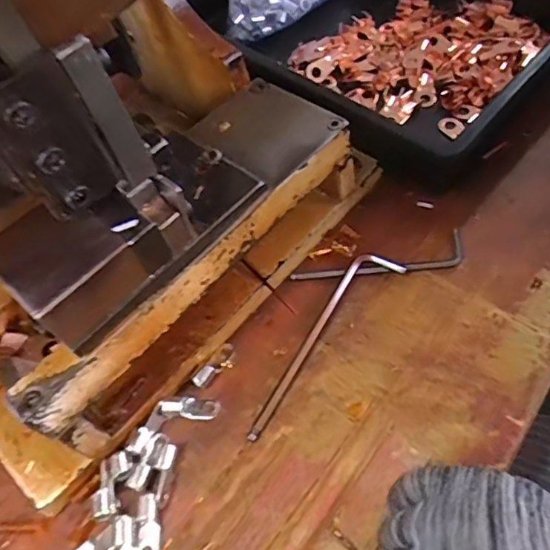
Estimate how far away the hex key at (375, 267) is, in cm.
36.7
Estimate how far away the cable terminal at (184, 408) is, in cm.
31.7
